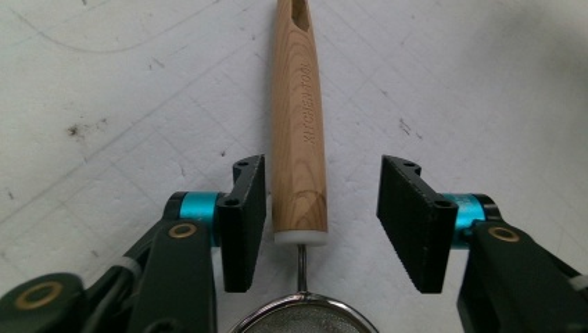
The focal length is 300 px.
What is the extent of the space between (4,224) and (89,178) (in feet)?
0.085

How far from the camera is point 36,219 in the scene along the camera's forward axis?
9.7 cm

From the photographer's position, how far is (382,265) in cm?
13.1

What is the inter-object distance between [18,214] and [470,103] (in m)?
0.222

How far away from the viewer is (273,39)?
150 millimetres

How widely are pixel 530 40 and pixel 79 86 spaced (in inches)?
11.58

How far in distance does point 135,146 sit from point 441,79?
0.559ft

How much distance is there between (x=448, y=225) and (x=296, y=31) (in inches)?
4.05

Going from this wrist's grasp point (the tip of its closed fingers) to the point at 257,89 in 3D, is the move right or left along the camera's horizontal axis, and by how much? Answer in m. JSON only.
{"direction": "left", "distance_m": 0.027}

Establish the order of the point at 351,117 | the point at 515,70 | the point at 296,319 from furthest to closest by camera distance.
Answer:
the point at 515,70 → the point at 351,117 → the point at 296,319

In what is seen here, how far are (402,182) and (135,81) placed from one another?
4.30 inches

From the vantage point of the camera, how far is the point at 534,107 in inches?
8.02

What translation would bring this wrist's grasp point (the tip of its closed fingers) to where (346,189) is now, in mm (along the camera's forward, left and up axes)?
(23, -14, -3)

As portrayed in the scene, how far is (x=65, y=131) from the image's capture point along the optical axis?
0.108m

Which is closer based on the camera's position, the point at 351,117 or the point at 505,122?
the point at 351,117

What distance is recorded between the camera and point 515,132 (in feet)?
0.620

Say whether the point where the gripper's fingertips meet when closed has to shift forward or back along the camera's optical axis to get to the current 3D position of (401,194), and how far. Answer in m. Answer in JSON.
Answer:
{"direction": "back", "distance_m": 0.028}

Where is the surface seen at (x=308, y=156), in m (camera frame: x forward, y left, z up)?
(0.113, -0.005, 0.004)

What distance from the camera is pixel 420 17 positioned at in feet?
0.637

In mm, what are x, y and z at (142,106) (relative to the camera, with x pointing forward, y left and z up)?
(119, 61, 24)

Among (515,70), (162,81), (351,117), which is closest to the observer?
(162,81)

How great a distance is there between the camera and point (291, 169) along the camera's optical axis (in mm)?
107

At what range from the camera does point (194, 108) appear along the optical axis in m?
0.126

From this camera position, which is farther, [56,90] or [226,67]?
[226,67]

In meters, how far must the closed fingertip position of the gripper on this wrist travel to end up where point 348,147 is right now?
0.039

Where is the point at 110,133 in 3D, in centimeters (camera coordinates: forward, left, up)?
(11.2, 6.9, 1.2)

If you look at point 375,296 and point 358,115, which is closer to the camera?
point 375,296
